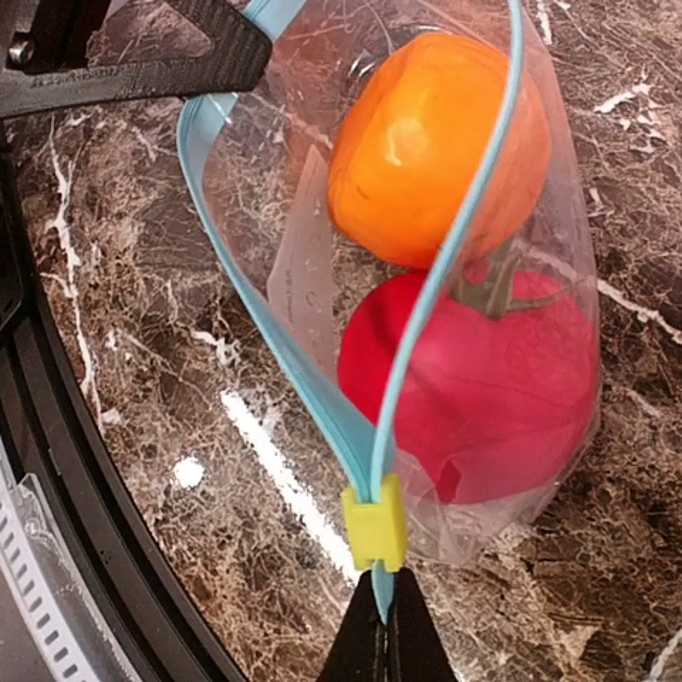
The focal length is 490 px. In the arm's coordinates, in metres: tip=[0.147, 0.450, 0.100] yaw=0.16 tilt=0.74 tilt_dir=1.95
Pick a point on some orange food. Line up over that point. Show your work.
Orange food: pixel (414, 138)
Spot straight below the gripper: (431, 540)
Error right in the picture ≈ 0.008 m (measured parallel to the ground, though from here the point appears left of the landing spot)
Error up in the picture ≈ 0.102 m
Picture right, in the arm's axes = (cos(yaw), sin(yaw)) = (cos(0.16), sin(0.16)) = (0.987, 0.159)
Picture up, in the arm's axes = (-sin(yaw), cos(yaw)) = (-0.159, 0.987)
Move = error right * picture right + error up * picture up = 0.008 * (0.987, 0.159) + 0.102 * (-0.159, 0.987) = (-0.008, 0.102) m
Target = tip + move = (0.147, 0.450) + (-0.008, 0.102) = (0.139, 0.552) m
Length of the move = sqrt((-0.008)^2 + 0.102^2) = 0.102 m
Lined up to begin with (within 0.02 m)? 0.102 >= 0.02, so no
